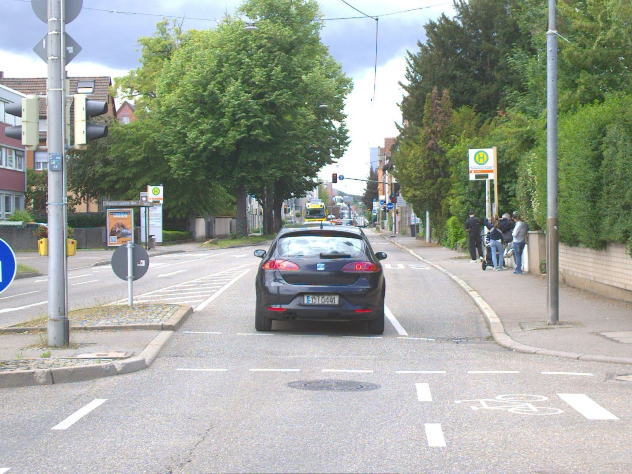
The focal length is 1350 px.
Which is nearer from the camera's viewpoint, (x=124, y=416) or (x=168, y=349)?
(x=124, y=416)

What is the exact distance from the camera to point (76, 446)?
9.24 meters

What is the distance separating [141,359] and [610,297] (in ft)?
41.6

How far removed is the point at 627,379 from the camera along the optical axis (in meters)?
13.4

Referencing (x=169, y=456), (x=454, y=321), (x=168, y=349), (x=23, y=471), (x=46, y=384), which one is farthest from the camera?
(x=454, y=321)

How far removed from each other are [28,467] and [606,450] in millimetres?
3792

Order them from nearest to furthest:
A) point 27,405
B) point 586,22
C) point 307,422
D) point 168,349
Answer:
point 307,422, point 27,405, point 168,349, point 586,22

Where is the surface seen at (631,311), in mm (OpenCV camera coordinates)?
(4886, 1145, 21061)

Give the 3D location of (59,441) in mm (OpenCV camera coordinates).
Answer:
(-1802, 1427, 9485)

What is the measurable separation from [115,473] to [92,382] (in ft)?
14.0

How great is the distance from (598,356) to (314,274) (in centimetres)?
388

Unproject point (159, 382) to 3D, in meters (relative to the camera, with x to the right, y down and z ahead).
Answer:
(-1.45, 1.34, 12.58)

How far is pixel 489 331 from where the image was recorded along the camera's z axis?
1919cm

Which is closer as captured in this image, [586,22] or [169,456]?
[169,456]

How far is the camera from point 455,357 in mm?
15292

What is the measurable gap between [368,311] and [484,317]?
16.5 ft

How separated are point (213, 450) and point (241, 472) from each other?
727mm

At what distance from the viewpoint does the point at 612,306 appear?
2219 cm

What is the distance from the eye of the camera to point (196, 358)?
14794 mm

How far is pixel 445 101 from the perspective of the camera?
66213 millimetres

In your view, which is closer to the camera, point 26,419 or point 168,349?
point 26,419

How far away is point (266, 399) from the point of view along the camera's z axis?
11491 mm

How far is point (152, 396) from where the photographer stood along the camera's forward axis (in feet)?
37.9
